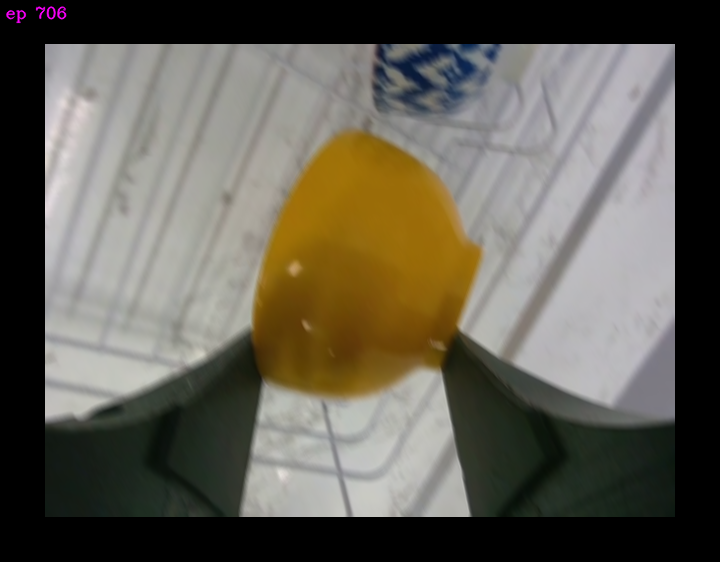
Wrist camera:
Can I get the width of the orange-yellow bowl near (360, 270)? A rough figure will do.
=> approximately 7 cm
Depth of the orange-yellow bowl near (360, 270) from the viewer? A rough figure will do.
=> approximately 11 cm
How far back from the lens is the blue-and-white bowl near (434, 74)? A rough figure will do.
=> approximately 15 cm
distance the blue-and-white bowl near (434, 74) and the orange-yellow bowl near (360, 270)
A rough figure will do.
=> approximately 9 cm
